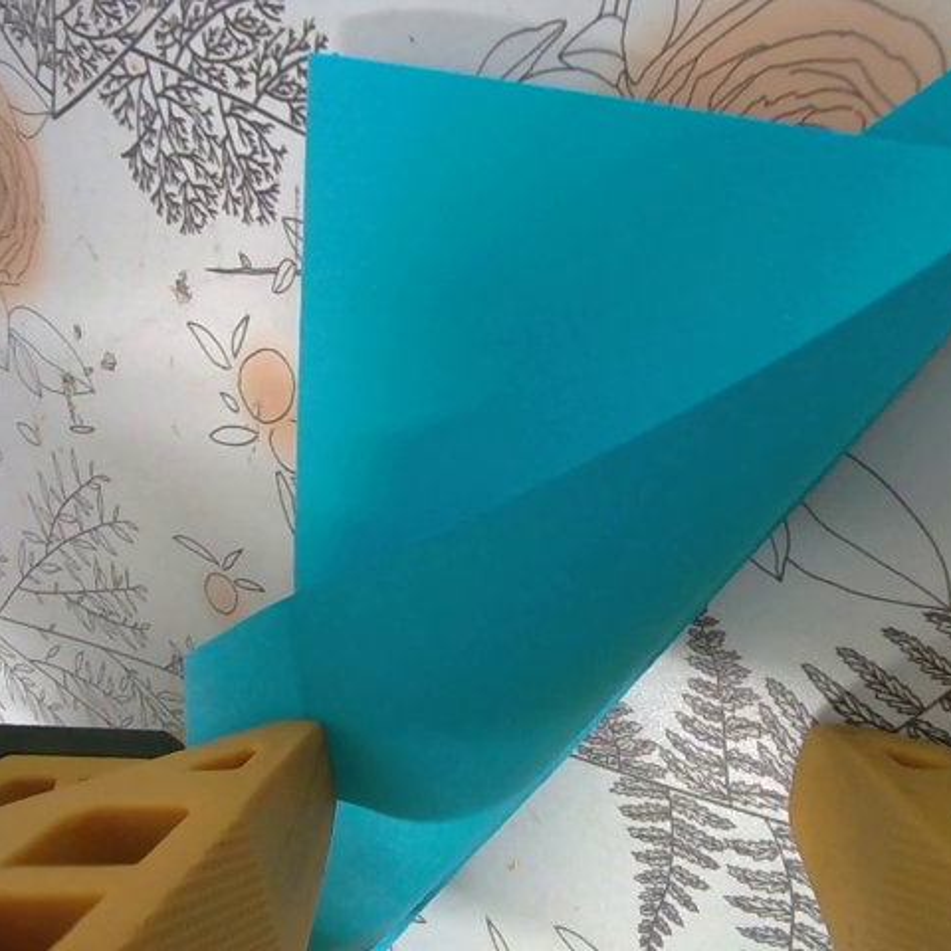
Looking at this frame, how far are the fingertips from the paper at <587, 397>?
4.3 centimeters
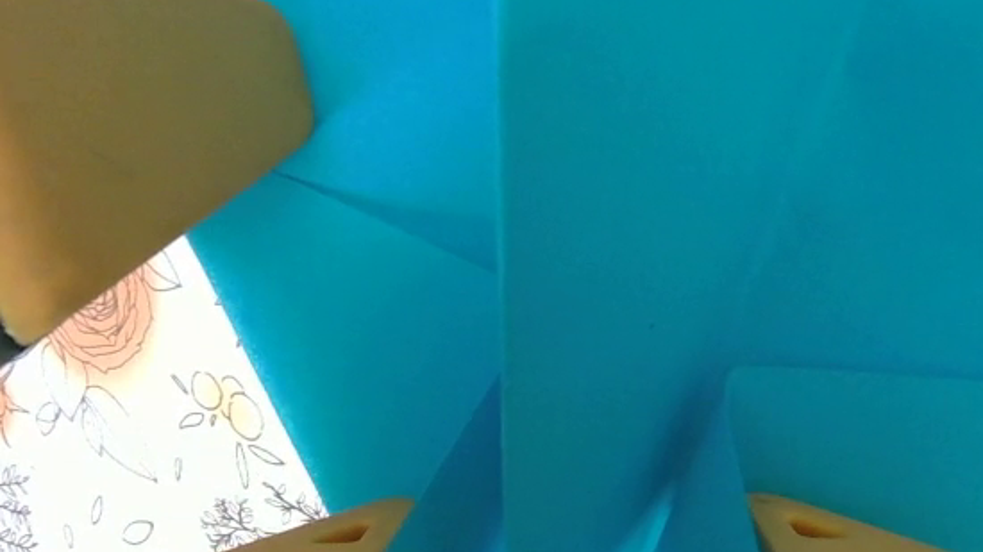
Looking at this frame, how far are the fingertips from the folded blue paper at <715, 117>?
5.6 centimeters
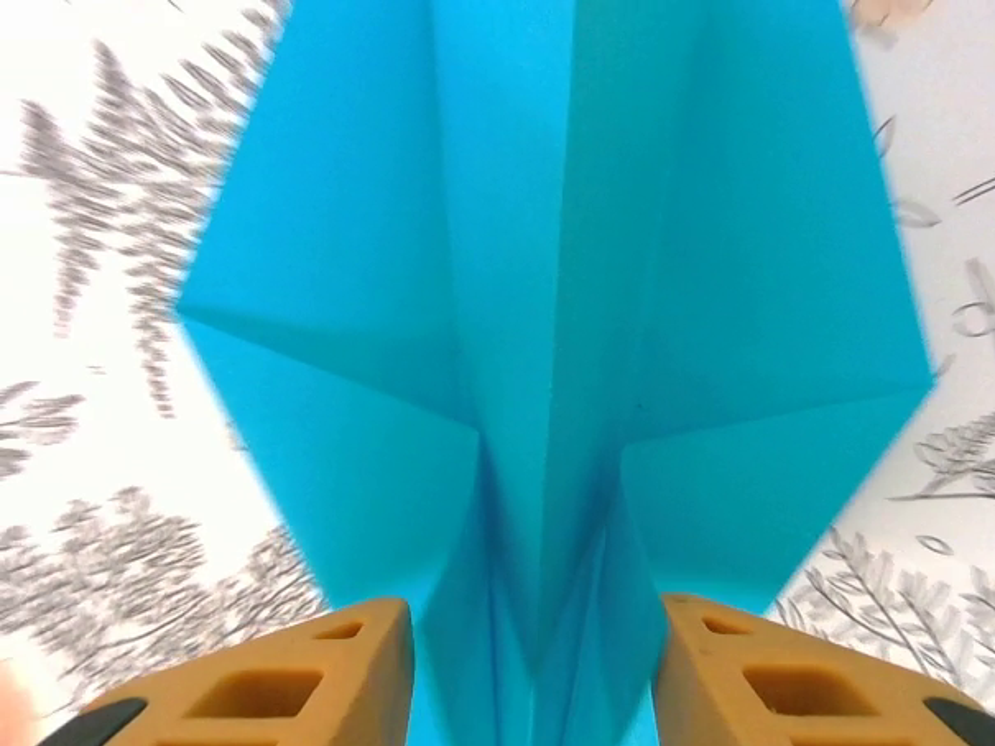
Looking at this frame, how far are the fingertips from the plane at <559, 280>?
5.3 centimeters
